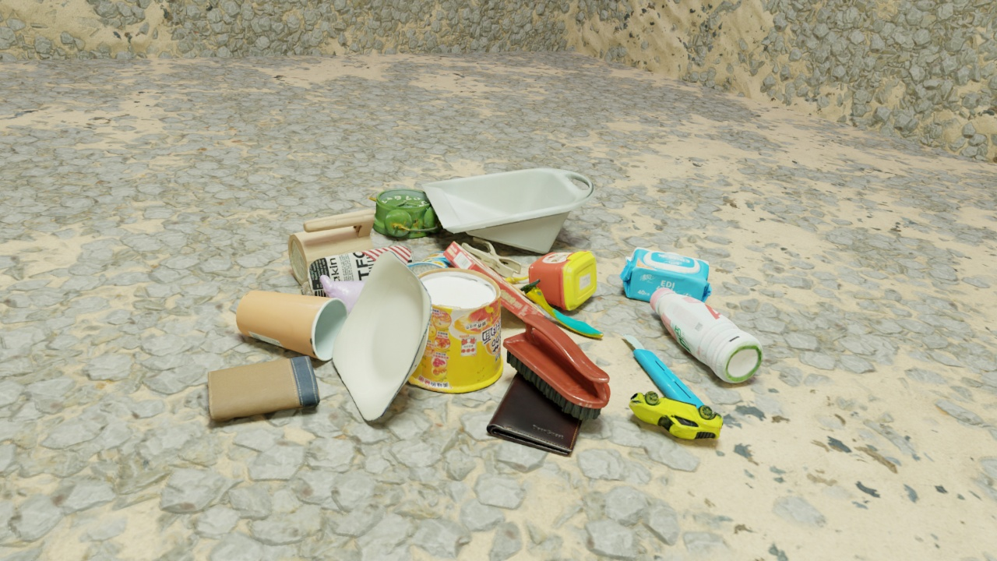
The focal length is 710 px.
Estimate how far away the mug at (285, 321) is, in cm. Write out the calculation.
Opposite edges: (240, 300), (338, 332)
Real size across the line of sight ~ 12.9 cm
Size in pixels = sqrt((338 - 240)**2 + (332 - 300)**2) = 103 px
Distance from the camera = focal length * real size / size in pixels = 710 * 12.9 / 103 = 88.9 cm
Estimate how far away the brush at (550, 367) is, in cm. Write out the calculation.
Opposite edges: (506, 338), (596, 417)
Real size across the line of sight ~ 13.8 cm
Size in pixels = sqrt((596 - 506)**2 + (417 - 338)**2) = 120 px
Distance from the camera = focal length * real size / size in pixels = 710 * 13.8 / 120 = 81.7 cm
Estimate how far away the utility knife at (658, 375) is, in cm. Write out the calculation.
Opposite edges: (625, 335), (697, 407)
Real size across the line of sight ~ 13.1 cm
Size in pixels = sqrt((697 - 625)**2 + (407 - 335)**2) = 102 px
Distance from the camera = focal length * real size / size in pixels = 710 * 13.1 / 102 = 91.2 cm
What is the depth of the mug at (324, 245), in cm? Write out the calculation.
Opposite edges: (290, 265), (374, 211)
Real size across the line of sight ~ 14.7 cm
Size in pixels = sqrt((374 - 290)**2 + (265 - 211)**2) = 100 px
Distance from the camera = focal length * real size / size in pixels = 710 * 14.7 / 100 = 104.4 cm
